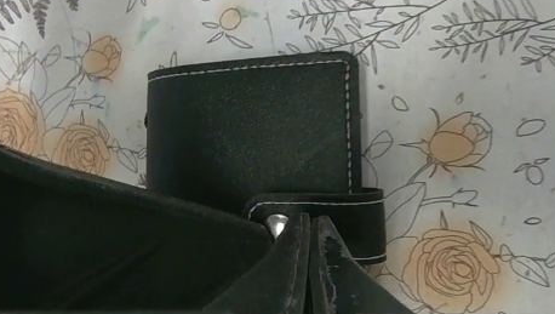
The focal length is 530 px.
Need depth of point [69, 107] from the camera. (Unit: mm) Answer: about 216 mm
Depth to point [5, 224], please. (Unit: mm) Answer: about 114 mm
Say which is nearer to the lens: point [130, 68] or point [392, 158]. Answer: point [392, 158]
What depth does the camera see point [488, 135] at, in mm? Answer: about 153 mm
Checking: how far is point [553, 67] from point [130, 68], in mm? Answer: about 149 mm
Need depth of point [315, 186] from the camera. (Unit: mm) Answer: about 157 mm
